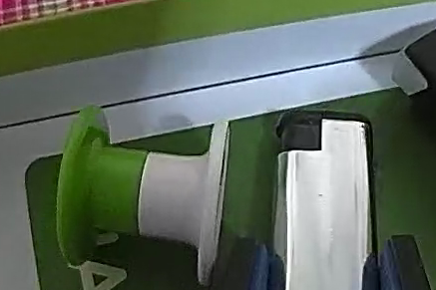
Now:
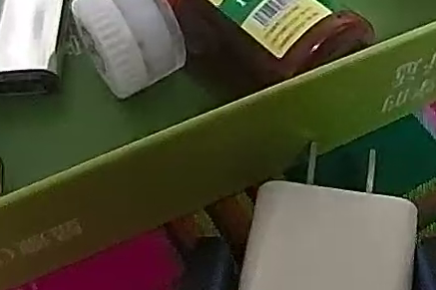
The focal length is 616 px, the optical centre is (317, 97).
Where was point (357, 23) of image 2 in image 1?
out of view
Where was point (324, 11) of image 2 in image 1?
out of view
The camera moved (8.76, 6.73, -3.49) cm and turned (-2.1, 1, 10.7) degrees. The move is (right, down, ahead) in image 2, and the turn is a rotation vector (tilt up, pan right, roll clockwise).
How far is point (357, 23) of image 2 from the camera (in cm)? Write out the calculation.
Same point in image 1: out of view, so can't triangulate
Estimated depth ≈ 13.2 cm
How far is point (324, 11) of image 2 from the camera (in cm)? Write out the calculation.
Same point in image 1: out of view, so can't triangulate
Estimated depth ≈ 12.8 cm
